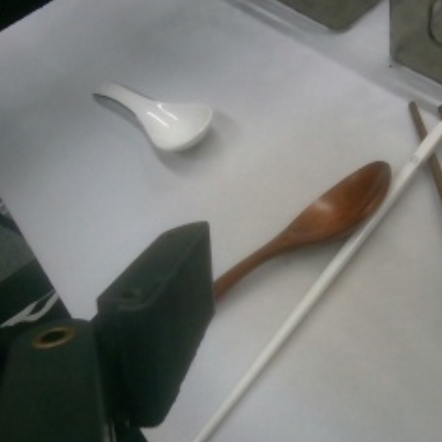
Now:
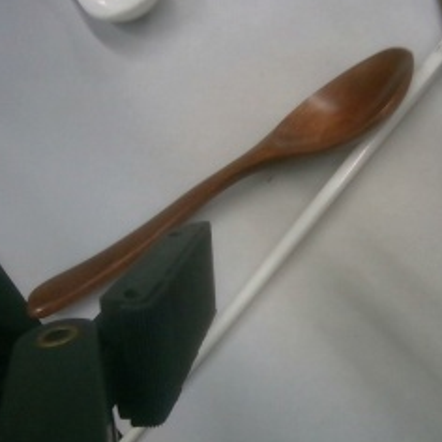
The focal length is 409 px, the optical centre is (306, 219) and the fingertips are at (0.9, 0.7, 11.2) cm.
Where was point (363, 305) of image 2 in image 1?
[361, 360]
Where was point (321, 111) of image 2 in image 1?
[324, 210]
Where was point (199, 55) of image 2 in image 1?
[235, 172]
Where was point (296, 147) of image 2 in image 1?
[306, 237]
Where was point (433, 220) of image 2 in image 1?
[414, 290]
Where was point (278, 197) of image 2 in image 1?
[293, 277]
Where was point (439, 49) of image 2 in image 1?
[412, 160]
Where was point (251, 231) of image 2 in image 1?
[273, 304]
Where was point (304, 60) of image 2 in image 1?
[313, 172]
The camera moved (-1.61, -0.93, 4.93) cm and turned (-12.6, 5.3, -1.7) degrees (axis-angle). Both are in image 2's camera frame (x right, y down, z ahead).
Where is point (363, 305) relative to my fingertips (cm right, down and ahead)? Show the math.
Same point in image 1: (361, 360)
Lens distortion: small
Corrected for the turn = (361, 360) rotated by (12.6, -5.3, 1.7) degrees = (318, 265)
Parallax in x = 318 − 363 = -45 px
Pixels from centre = 318 − 306 = 12 px
Depth = (focal length × move right − pixels from centre × move ahead) ÷ parallax = (409 × (-1.61) − 12 × 4.93) ÷ (-45) = (-658.49 − 59.16) ÷ (-45) = -717.65 ÷ (-45) = 15.9 cm
Right of the camera = (x − centre x) × depth ÷ focal length = (363 − 306) × 15.9 ÷ 409 = 2.2 cm
Down from the camera = (y − centre y) × depth ÷ focal length = (305 − 219) × 15.9 ÷ 409 = 3.3 cm
Offset = (right, down, depth) − fingertips = (2.2, 3.3, 15.9) − (0.9, 0.7, 11.2) = (1.3, 2.6, 4.7) cm
Is that point where the fingertips would close? no
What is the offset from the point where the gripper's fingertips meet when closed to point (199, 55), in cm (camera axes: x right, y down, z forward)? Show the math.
Same point in image 1: (235, 172)
Lens distortion: small, but the point shifts too little to triangulate reliably
Depth ≈ 19.7 cm
Right of the camera = (x − centre x) × depth ÷ focal length = (199 − 306) × 19.7 ÷ 409 = -5.2 cm
Down from the camera = (y − centre y) × depth ÷ focal length = (55 − 219) × 19.7 ÷ 409 = -7.9 cm
Offset = (right, down, depth) − fingertips = (-5.2, -7.9, 19.7) − (0.9, 0.7, 11.2) = (-6.1, -8.6, 8.5) cm
Is that point where the fingertips would close? no
